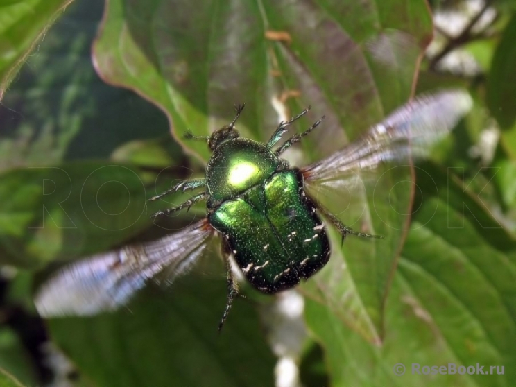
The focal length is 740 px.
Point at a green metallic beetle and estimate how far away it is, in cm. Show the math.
Position in the image: (254, 212)
Opposite edges: (42, 313), (469, 105)
Span in the image = √((469 − 42)² + (313 − 105)²) = 475 px
Actual span ≈ 4.8 cm
Depth = focal length × actual span ÷ span in the image = 740 × 4.8 ÷ 475 = 7.5 cm
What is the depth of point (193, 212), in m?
0.080
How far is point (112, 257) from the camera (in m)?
0.071
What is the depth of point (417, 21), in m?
0.075
